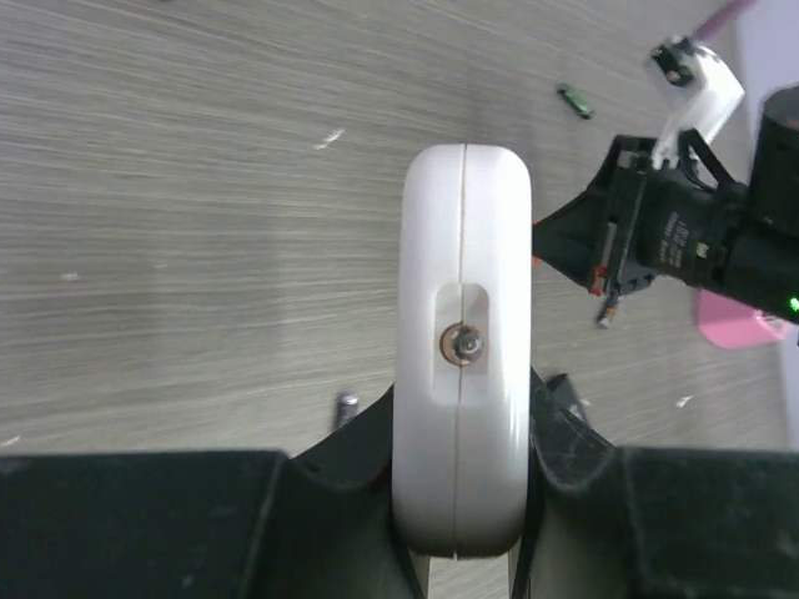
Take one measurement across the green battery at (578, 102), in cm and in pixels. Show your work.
Actual size ≈ 4.1 cm
Edges: (562, 85), (591, 117)
Size in the image = √((591 - 562)² + (117 - 85)²) = 43 px
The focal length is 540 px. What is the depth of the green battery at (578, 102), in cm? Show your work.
Distance from the camera = focal length × actual size / size in the image = 540 × 4.1 / 43 = 51.5 cm
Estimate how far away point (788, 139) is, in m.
0.229
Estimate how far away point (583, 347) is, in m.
0.474
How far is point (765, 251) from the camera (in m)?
0.276
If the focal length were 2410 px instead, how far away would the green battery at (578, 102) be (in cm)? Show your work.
Distance from the camera = focal length × actual size / size in the image = 2410 × 4.1 / 43 = 229.8 cm
